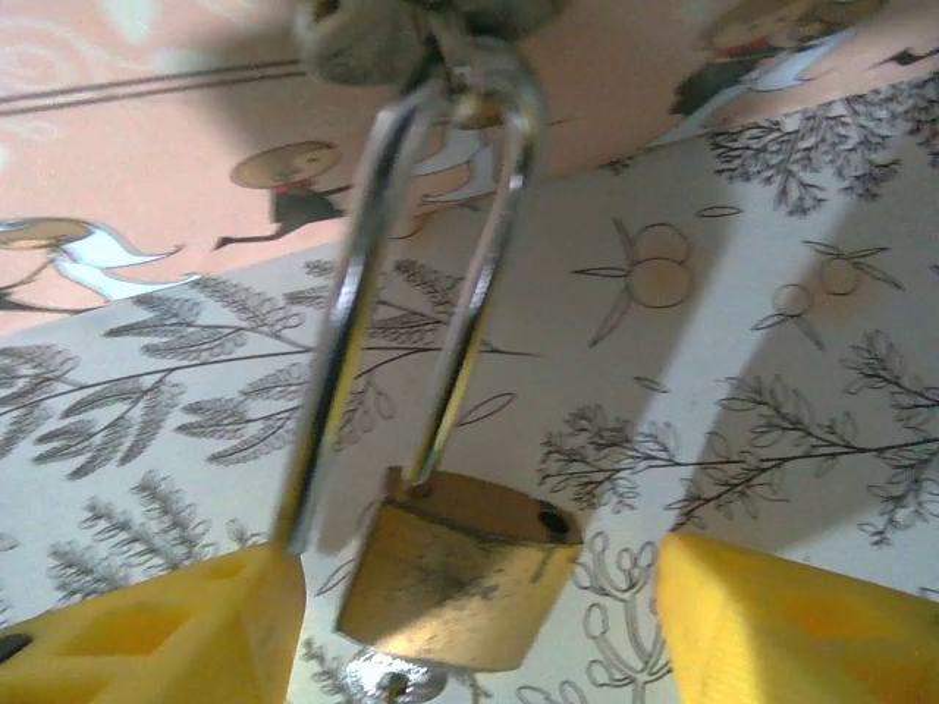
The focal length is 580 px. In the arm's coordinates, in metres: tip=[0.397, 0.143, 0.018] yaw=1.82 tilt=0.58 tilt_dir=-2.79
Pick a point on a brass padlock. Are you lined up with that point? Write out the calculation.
Brass padlock: pixel (462, 571)
Spot straight below the gripper: (481, 569)
Gap right in the image: about -0.001 m
Gap up in the image: about 0.003 m
Image right, in the arm's axes = (cos(yaw), sin(yaw)) = (cos(1.82), sin(1.82)) = (-0.247, 0.969)
Image up, in the arm's axes = (-sin(yaw), cos(yaw)) = (-0.969, -0.247)
Move = gap right * image right + gap up * image up = -0.001 * (-0.247, 0.969) + 0.003 * (-0.969, -0.247) = (-0.003, -0.002) m
New position = tip + move = (0.397, 0.143) + (-0.003, -0.002) = (0.394, 0.141) m
Distance to move = sqrt((-0.003)^2 + (-0.002)^2) = 0.004 m
Lined up (within 0.02 m)? 0.004 < 0.02, so yes
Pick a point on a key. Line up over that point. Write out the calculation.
Key: pixel (386, 678)
Spot straight below the gripper: (481, 569)
Gap right in the image: about -0.016 m
Gap up in the image: about -0.019 m
Image right, in the arm's axes = (cos(yaw), sin(yaw)) = (cos(1.82), sin(1.82)) = (-0.247, 0.969)
Image up, in the arm's axes = (-sin(yaw), cos(yaw)) = (-0.969, -0.247)
Move = gap right * image right + gap up * image up = -0.016 * (-0.247, 0.969) + (-0.019) * (-0.969, -0.247) = (0.022, -0.011) m
New position = tip + move = (0.397, 0.143) + (0.022, -0.011) = (0.419, 0.132) m
Distance to move = sqrt(0.022^2 + (-0.011)^2) = 0.025 m
Lined up already (within 0.02 m)? 0.025 >= 0.02, so no
